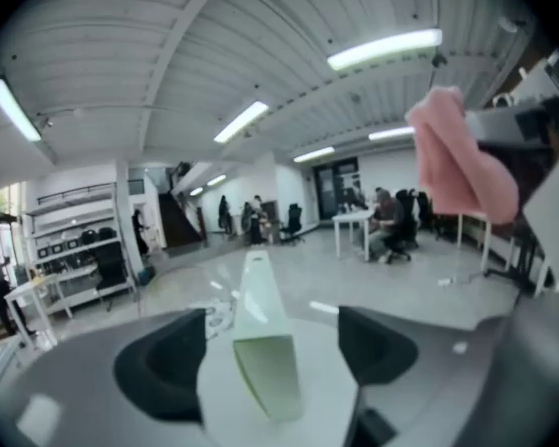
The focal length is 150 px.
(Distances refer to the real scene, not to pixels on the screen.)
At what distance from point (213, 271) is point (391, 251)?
129.65 inches

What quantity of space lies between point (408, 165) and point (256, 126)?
4707 millimetres

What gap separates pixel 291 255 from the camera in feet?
10.470

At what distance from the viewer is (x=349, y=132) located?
3.508 meters

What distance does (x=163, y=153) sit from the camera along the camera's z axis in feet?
9.076

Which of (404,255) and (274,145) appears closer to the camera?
(404,255)

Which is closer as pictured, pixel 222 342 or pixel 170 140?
pixel 222 342

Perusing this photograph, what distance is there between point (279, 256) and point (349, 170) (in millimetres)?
4278

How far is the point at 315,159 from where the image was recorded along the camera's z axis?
554.0 centimetres

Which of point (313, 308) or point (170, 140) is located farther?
point (170, 140)

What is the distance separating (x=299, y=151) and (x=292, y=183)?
3.416 ft

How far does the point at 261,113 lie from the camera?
2.510 metres

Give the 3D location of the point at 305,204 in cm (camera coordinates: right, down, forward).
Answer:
(96.2, -71.0, 552.5)

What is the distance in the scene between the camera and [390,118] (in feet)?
8.931

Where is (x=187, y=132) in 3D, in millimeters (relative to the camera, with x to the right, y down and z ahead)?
(-1836, -1885, 2531)

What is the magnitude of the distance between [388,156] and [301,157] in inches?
117.00

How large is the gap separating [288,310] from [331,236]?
3319 mm

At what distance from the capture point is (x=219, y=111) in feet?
7.202

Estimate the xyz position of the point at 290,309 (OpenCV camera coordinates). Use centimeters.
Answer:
(12.4, 93.0, 147.2)

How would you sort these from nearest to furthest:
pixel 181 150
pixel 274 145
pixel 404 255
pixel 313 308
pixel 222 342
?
pixel 222 342
pixel 313 308
pixel 404 255
pixel 181 150
pixel 274 145

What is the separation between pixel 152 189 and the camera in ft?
14.166

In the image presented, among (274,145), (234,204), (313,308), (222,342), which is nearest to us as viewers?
(222,342)

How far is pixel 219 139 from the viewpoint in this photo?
2.498m
